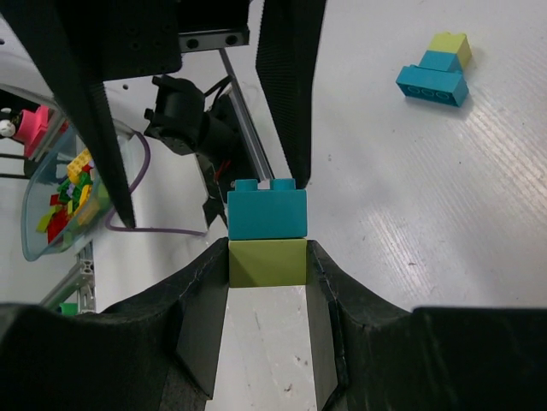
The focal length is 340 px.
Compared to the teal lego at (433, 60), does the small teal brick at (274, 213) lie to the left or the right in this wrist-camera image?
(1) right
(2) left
2
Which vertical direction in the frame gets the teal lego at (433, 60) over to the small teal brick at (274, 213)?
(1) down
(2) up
1
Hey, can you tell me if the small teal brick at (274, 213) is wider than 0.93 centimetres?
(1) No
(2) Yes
2
